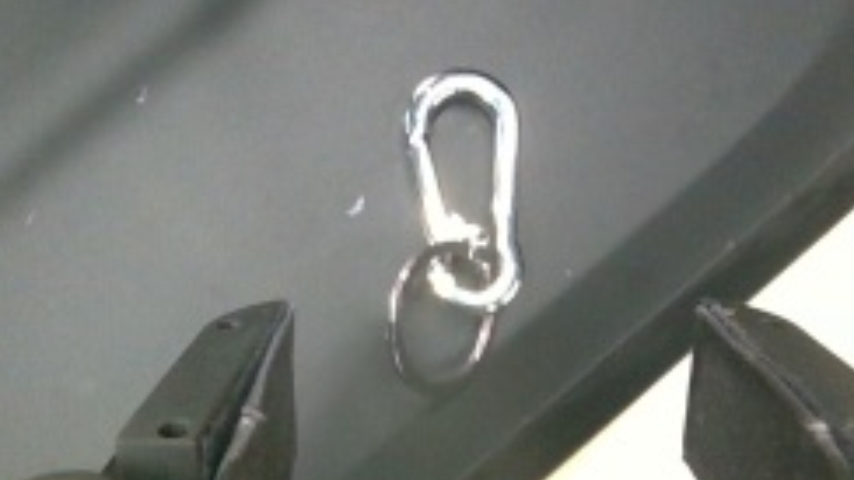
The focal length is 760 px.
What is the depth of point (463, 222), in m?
0.157
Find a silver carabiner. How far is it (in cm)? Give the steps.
Location: (449, 89)
Opposite edges: (460, 71), (466, 306)
Span in pixels = sqrt((466 - 460)^2 + (306 - 71)^2) = 235 px
Real span: about 4.9 cm
Distance from the camera = focal length * real span / span in pixels = 760 * 4.9 / 235 = 15.8 cm
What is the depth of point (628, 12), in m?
0.161
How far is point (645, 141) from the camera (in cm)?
16.0
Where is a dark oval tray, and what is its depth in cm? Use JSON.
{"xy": [40, 96], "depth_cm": 15.0}
